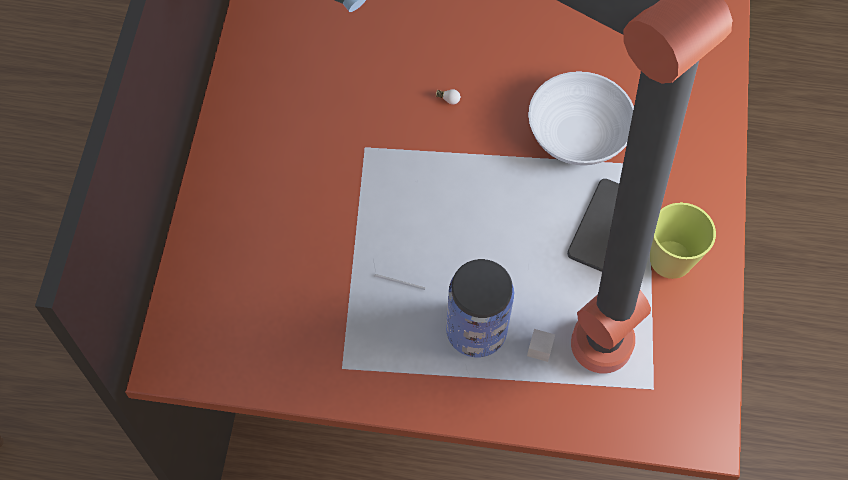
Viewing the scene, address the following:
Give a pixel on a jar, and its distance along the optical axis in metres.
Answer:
[479, 308], 1.534 metres

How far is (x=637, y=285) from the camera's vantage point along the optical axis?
4.791 feet

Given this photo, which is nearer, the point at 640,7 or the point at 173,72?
the point at 640,7

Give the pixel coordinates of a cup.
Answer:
(681, 239)

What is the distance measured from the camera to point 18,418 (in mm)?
2518

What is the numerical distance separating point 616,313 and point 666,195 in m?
0.336

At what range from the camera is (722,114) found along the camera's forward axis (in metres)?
1.851

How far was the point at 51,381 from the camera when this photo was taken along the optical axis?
8.384ft

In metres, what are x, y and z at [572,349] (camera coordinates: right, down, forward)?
(0.208, 0.153, 1.663)

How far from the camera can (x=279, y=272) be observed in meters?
1.723

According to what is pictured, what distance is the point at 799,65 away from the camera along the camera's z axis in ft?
9.654

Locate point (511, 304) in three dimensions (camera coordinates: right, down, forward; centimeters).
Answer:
(11.5, 8.5, 155.8)

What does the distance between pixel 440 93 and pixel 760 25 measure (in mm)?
1450

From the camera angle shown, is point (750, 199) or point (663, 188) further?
point (750, 199)

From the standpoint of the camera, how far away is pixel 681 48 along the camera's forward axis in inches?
40.75

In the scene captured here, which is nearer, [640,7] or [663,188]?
[640,7]

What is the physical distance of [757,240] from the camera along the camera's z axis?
107.24 inches

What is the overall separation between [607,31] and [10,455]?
1.510 metres

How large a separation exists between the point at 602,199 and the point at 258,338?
54.6 cm
